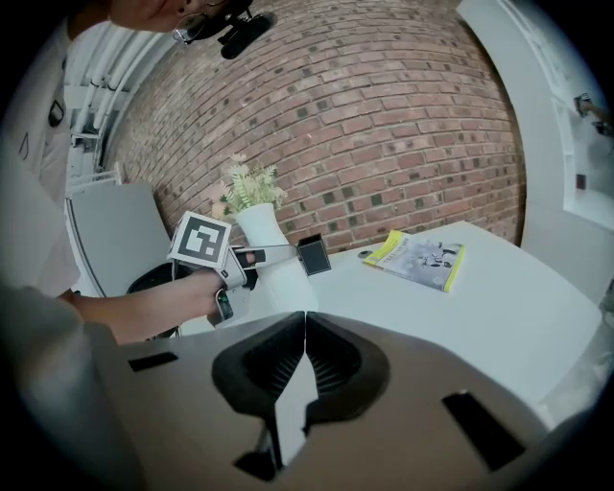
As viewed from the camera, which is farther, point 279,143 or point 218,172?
point 218,172

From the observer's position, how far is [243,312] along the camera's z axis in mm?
200

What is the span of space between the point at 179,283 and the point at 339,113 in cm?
66.4

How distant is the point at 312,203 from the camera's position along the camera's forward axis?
56.7 cm

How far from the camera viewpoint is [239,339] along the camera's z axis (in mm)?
64

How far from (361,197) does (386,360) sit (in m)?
0.56

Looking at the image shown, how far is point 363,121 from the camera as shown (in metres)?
0.41

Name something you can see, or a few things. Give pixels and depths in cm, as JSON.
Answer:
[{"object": "small black box", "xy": [312, 253], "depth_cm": 48.5}, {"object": "yellow-edged booklet", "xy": [417, 259], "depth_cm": 34.9}]

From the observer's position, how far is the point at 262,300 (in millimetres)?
468

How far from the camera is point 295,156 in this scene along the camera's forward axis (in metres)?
0.51

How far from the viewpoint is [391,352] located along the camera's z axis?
5.2 cm

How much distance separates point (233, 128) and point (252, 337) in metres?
0.75

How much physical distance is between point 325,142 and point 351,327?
582 mm

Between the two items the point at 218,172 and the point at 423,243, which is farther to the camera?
the point at 218,172

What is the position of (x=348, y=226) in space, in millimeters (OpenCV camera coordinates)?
(165, -76, 578)

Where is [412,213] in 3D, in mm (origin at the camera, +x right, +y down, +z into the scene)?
(420, -130, 508)

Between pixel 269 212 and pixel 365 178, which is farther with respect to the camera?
pixel 365 178

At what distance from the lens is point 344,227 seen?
22.91 inches
